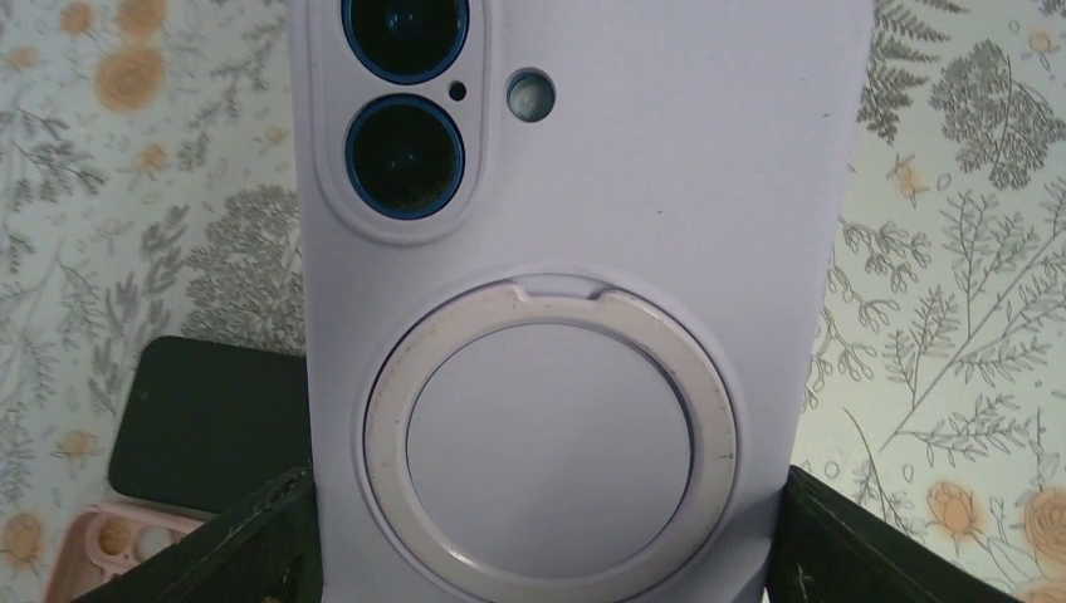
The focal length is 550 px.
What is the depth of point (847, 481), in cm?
22.4
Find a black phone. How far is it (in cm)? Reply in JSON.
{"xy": [216, 421], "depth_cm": 23.9}
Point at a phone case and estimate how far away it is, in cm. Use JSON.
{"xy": [561, 329], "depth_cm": 7.5}
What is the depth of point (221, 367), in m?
0.244
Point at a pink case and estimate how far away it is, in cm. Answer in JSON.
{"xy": [112, 528], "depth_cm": 24.1}
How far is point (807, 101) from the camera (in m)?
0.069
